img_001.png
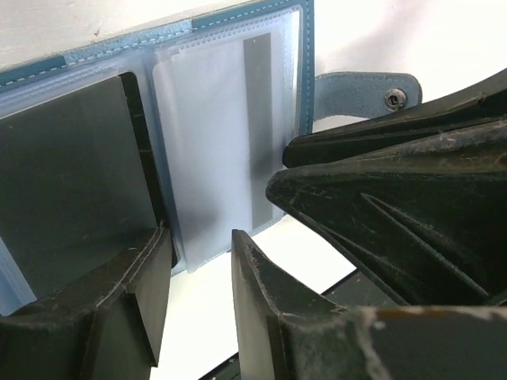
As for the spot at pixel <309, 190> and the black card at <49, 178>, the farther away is the spot at pixel <309, 190>.
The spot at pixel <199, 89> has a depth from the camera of 13.4 cm.
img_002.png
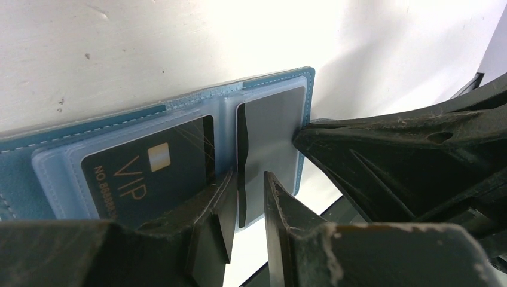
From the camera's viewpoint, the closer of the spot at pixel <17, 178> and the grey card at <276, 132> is the spot at pixel <17, 178>.
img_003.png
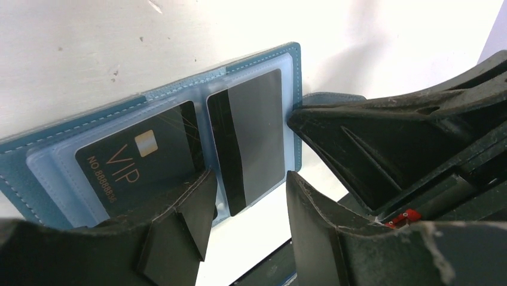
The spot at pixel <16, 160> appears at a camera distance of 9.2 cm.
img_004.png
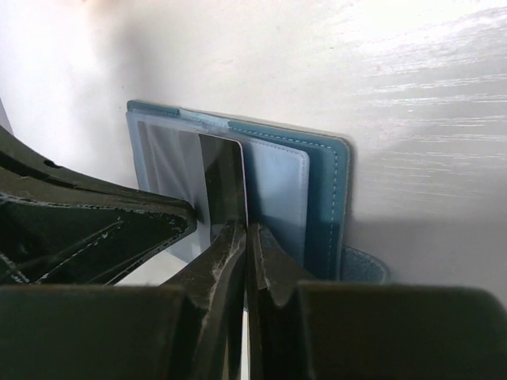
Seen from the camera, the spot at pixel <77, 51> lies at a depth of 25.6 cm.
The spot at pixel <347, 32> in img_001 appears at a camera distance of 18.6 cm.
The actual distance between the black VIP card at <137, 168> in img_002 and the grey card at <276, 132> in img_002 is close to 8.1 cm.
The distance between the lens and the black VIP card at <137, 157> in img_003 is 11.8 cm.
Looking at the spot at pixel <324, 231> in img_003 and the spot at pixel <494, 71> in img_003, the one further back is the spot at pixel <494, 71> in img_003.
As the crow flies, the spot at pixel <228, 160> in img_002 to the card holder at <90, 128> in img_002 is 6.7 cm.
